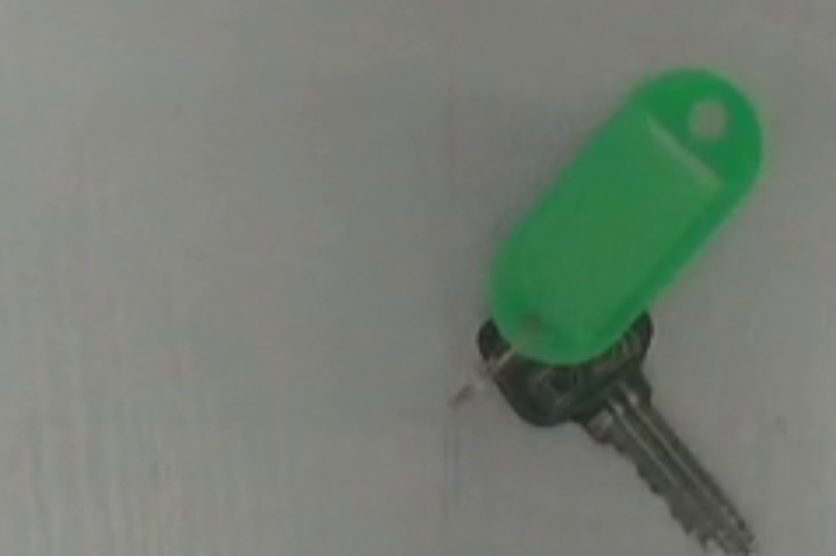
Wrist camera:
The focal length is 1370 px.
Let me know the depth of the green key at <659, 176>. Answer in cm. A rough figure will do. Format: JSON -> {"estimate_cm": 20}
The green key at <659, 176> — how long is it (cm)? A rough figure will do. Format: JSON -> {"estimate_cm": 5}
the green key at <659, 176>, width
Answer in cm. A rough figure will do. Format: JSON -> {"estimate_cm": 2}
